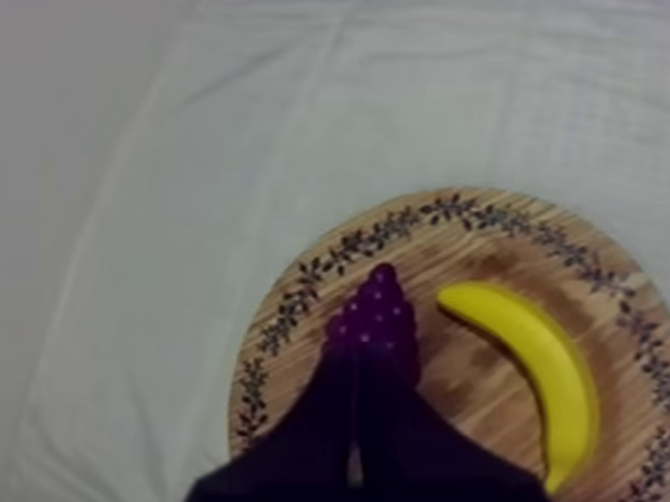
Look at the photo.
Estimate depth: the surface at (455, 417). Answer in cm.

About 36.0 centimetres.

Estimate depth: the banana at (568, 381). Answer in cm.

About 30.6 centimetres.

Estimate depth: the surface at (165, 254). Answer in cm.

About 49.5 centimetres.

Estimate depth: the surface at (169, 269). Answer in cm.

About 48.8 centimetres.

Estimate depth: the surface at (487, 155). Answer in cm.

About 41.4 centimetres.

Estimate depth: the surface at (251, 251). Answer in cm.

About 46.2 centimetres.

